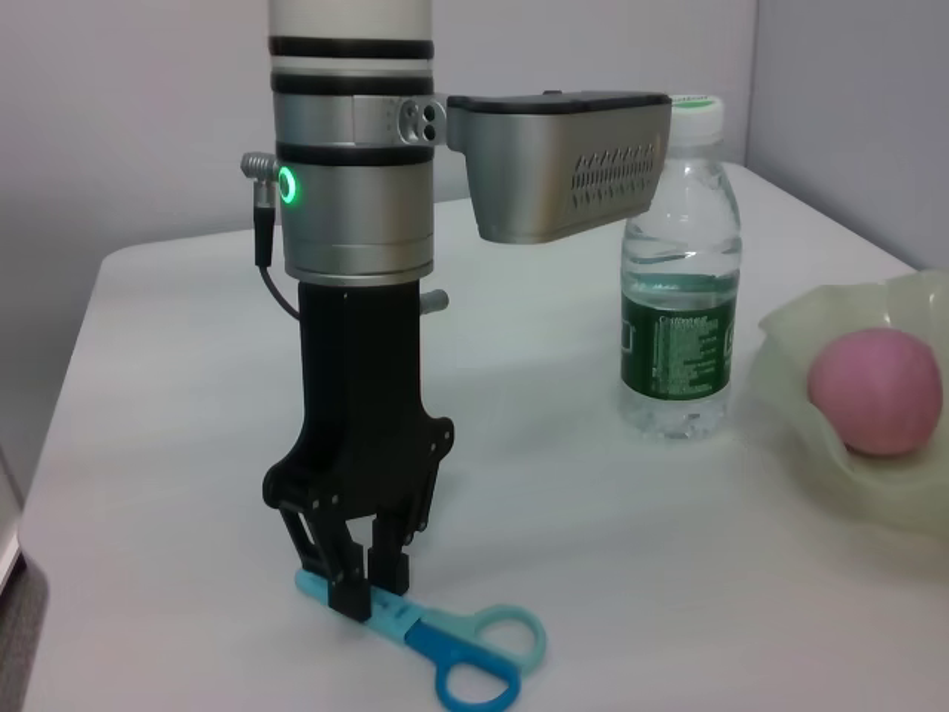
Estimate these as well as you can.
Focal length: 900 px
Quick question, how long is the bottle @ x=678, y=288? -> It's about 180 millimetres long.
Teleop here, how wide is the bottle @ x=678, y=288 so I can set the jaws? -> It measures about 59 millimetres.
Of the two, the bottle @ x=678, y=288 and the scissors @ x=463, y=654, which is closest to the camera? -> The scissors.
From the camera, how far is the peach @ x=884, y=389? -> Roughly 447 millimetres.
